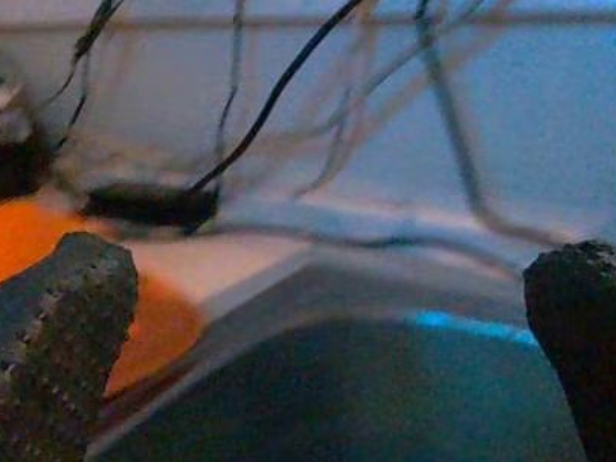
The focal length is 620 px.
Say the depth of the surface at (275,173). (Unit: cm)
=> Looks like 59.1 cm.
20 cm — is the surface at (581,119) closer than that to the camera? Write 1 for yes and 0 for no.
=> 0
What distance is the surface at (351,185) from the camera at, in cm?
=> I'd estimate 55.4 cm.
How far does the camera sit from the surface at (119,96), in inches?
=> It's about 26.2 in away.
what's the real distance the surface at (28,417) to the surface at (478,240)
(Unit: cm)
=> Close to 46.7 cm.
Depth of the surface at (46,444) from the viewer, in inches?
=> The camera is 2.7 in from the surface at (46,444).
